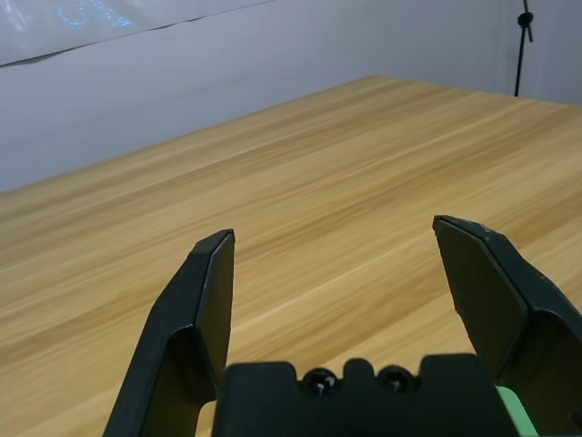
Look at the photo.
range delta the pale wall at pixel <237, 82> minus the bench at pixel <309, 182> (centimeters):
39.0
point <433, 273> camera distance (centimeters):
36.0
point <288, 208> vs point <316, 162> closest:
point <288, 208>
camera range to point <437, 316> (centimeters):
31.7
point <421, 328> range from camera (centimeters):
30.9
depth to point <206, 207> (centimeters):
53.5
point <549, 117> z distance from camera (centimeters):
58.1
